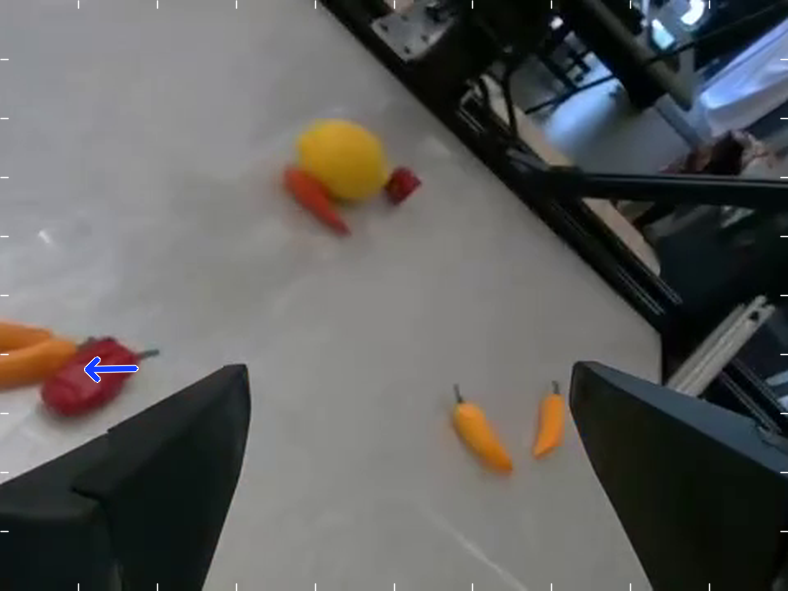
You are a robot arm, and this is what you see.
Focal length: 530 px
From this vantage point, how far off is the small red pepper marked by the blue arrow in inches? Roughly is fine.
Roughly 8 in.
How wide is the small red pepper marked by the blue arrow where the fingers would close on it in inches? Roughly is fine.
Roughly 1 in.
